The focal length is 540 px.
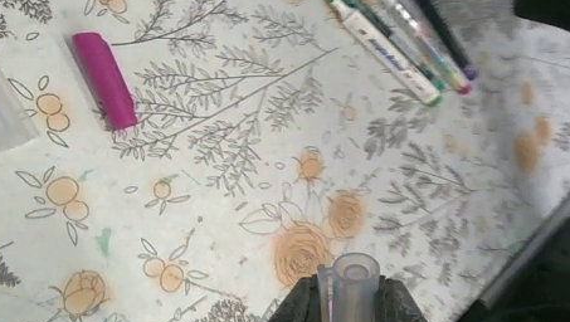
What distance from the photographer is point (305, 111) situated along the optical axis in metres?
0.324

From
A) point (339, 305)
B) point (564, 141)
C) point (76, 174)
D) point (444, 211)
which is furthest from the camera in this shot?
point (564, 141)

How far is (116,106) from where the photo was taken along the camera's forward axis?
0.253 m

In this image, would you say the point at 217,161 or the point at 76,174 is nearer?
the point at 76,174

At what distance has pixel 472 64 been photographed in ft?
1.403

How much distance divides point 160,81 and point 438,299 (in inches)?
9.13

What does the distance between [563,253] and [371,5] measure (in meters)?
0.279

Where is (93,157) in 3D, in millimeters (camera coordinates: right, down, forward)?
(-82, -1, 252)

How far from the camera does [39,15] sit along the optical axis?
25.1 centimetres

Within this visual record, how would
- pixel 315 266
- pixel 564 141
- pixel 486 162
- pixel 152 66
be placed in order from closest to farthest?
pixel 152 66 < pixel 315 266 < pixel 486 162 < pixel 564 141

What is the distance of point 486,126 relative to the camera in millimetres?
427

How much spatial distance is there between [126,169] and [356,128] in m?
0.147

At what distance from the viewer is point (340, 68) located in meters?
0.345

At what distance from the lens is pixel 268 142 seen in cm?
30.5

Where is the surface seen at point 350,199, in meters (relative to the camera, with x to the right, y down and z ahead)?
(0.041, 0.024, 0.332)

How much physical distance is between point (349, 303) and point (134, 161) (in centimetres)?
16.5

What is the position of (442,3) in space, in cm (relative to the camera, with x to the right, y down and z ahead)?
(12.2, -12.1, 41.8)

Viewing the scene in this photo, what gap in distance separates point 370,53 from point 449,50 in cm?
8.6

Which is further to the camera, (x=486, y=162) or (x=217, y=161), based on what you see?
(x=486, y=162)

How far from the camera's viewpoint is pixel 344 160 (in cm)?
33.5

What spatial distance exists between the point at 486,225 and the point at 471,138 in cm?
7.0

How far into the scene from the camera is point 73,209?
0.243 meters

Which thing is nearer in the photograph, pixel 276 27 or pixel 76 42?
pixel 76 42
